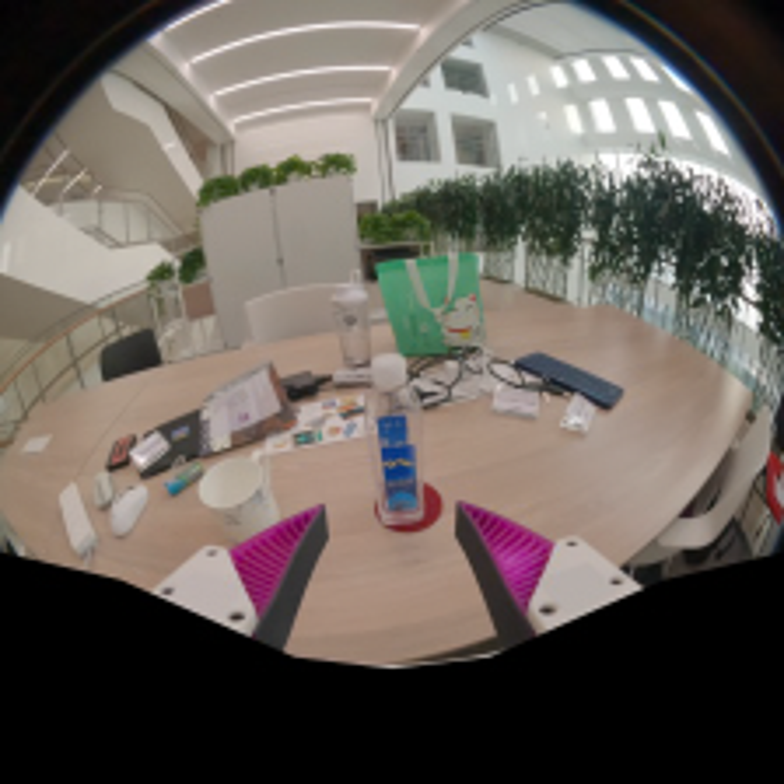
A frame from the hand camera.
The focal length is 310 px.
How much is the width of the green bag at [411, 288] (inches)?

9.2

Estimate the distance from the camera to the green bag at [411, 288]. Measure in inches.

28.5

